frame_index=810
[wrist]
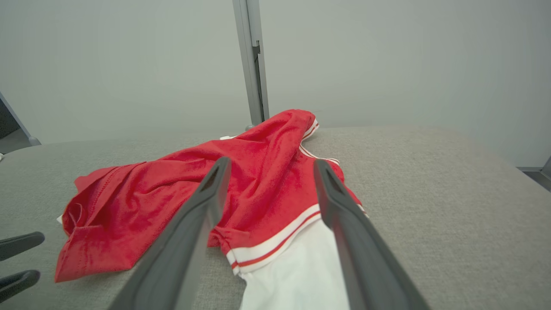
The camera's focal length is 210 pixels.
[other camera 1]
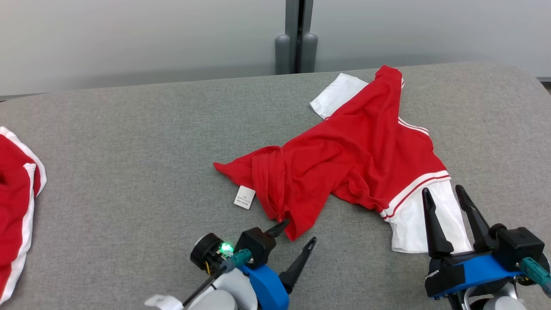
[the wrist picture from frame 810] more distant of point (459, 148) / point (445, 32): point (445, 32)
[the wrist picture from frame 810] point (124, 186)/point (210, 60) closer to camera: point (124, 186)
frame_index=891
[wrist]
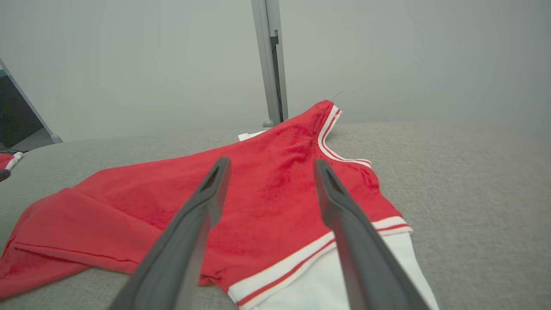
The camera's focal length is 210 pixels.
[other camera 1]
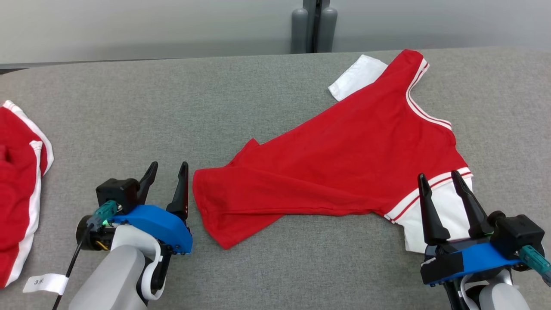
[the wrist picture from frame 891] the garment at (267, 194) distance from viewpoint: 0.214 m
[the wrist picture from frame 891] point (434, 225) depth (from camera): 0.184 m
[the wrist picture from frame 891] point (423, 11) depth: 0.468 m
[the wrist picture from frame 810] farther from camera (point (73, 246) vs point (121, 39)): point (121, 39)
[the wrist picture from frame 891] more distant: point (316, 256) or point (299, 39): point (299, 39)
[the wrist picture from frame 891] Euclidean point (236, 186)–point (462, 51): 0.640 m
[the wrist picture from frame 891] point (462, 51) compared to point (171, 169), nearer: point (171, 169)
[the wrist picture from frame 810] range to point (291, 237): 0.196 m
